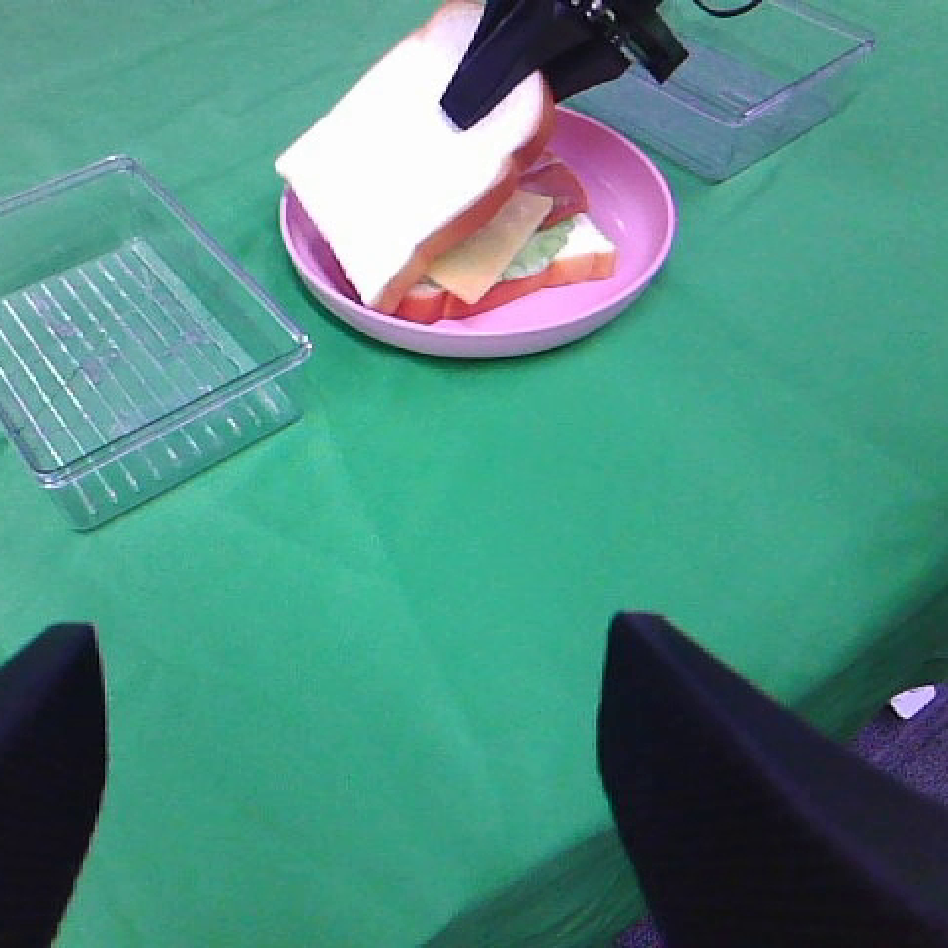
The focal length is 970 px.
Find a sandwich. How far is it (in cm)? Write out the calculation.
Pixel: (445, 222)
Endpoints: (374, 66), (518, 295)
Span in pixels = √((518 − 374)² + (295 − 66)²) = 271 px
True span ≈ 13.5 cm
Depth = focal length × true span / span in pixels = 970 × 13.5 / 271 = 48.3 cm
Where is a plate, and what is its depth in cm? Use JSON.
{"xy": [631, 196], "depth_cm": 54.6}
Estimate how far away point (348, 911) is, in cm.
33.1
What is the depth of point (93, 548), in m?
0.43
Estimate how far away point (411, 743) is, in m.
0.37
